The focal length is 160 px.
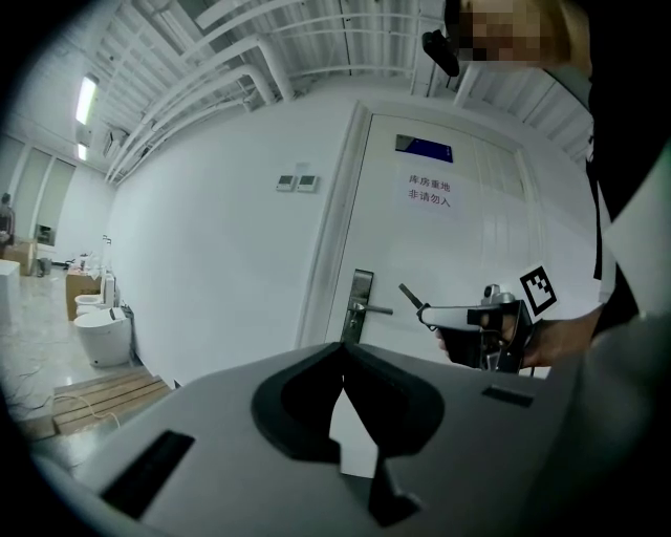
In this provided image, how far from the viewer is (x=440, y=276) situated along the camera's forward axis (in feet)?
1.783

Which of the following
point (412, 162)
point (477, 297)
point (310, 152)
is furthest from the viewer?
point (310, 152)

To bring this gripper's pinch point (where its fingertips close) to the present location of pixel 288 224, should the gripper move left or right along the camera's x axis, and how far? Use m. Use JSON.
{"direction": "left", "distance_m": 0.223}

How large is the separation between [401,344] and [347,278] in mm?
327

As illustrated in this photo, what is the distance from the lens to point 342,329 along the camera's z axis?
1.912 feet

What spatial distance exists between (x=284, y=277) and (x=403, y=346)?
543 mm

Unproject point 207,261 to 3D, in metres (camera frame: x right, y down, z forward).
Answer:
(-0.716, -0.029, 0.719)

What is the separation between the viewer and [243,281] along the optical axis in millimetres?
665

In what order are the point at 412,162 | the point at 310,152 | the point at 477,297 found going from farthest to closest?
the point at 310,152 → the point at 412,162 → the point at 477,297

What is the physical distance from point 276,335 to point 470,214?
3.196 ft

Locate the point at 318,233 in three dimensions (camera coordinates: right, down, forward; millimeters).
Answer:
(-78, -132, 605)

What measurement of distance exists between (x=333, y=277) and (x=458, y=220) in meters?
0.569

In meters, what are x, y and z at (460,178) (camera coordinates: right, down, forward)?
(0.563, -0.407, 0.563)

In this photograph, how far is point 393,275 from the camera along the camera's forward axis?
0.575 meters

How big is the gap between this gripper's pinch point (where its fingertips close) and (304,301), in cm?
50.4

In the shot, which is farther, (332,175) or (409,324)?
(332,175)

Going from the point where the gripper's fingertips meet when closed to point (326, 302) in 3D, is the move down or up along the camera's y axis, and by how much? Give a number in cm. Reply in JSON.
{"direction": "down", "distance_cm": 8.4}

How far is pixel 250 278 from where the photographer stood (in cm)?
66.0

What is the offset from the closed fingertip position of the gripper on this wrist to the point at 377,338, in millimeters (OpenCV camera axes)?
(142, 216, 448)

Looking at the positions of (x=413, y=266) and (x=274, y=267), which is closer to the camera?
(x=413, y=266)

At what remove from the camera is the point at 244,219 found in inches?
27.72

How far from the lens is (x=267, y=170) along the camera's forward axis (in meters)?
0.720

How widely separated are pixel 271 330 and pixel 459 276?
0.801m

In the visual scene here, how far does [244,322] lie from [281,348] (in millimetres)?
214

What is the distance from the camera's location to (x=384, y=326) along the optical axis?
560 millimetres

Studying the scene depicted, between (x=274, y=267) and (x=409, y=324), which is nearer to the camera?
(x=409, y=324)

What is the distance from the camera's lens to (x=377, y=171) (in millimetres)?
629
